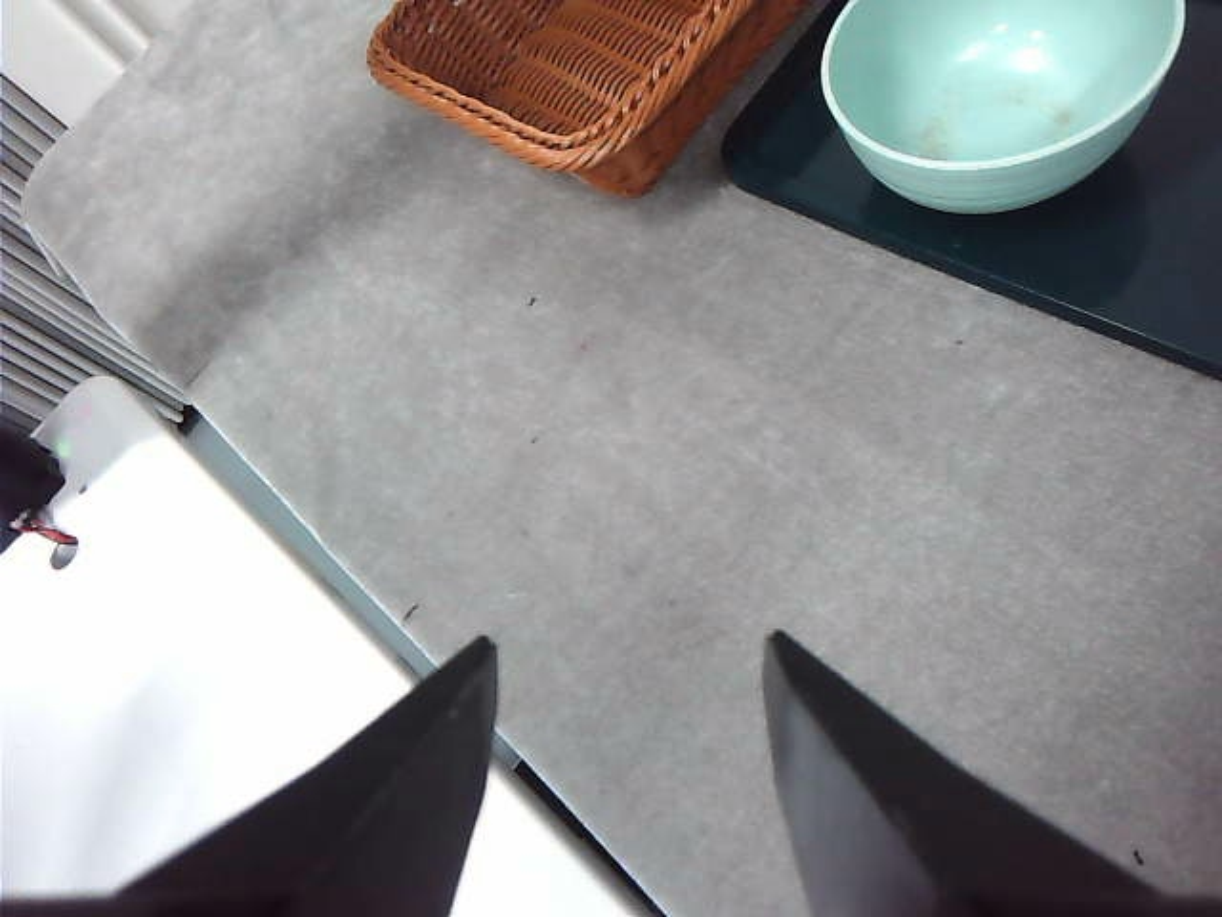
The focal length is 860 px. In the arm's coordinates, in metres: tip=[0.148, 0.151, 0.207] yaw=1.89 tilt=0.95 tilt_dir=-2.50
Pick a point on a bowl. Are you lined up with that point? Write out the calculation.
Bowl: at (999, 94)
Where the gripper would land if lowered straight down: (862, 820)
Gap right in the picture ≈ 0.093 m
Gap up in the picture ≈ 0.279 m
Picture right, in the arm's axes = (cos(yaw), sin(yaw)) = (cos(1.89), sin(1.89)) = (-0.314, 0.949)
Picture up, in the arm's axes = (-sin(yaw), cos(yaw)) = (-0.949, -0.314)
Move = gap right · picture right + gap up · picture up = 0.093 · (-0.314, 0.949) + 0.279 · (-0.949, -0.314) = (-0.294, 0.001) m
Target = tip + move = (0.148, 0.151) + (-0.294, 0.001) = (-0.146, 0.152) m
Length of the move = √((-0.294)² + 0.001²) = 0.294 m
Lined up (within 0.02 m)? 0.294 ≥ 0.02, so no
